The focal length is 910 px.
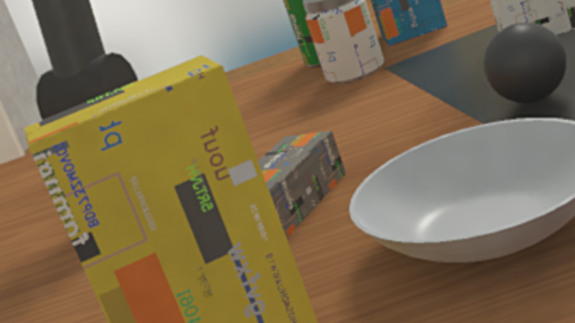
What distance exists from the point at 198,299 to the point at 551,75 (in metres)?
0.406

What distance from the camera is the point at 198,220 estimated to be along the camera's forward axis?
43.8 cm

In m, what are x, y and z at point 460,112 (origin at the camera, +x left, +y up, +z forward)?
(-0.151, 0.043, 0.801)

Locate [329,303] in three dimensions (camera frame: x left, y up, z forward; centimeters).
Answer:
(-2.6, -8.8, 56.9)

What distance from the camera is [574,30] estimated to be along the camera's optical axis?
905 mm

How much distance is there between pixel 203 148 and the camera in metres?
0.431

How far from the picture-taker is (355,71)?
98.2 centimetres

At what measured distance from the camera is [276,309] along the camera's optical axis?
46.3 centimetres

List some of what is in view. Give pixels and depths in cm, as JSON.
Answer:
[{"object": "box", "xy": [186, 256], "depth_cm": 44.1}, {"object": "jar", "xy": [343, 33], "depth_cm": 96.7}]

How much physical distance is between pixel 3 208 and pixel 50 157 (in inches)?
24.50

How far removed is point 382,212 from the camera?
0.613 metres

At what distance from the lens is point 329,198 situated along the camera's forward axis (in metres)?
0.722

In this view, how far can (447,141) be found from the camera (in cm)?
65.1

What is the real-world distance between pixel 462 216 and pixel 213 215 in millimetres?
227
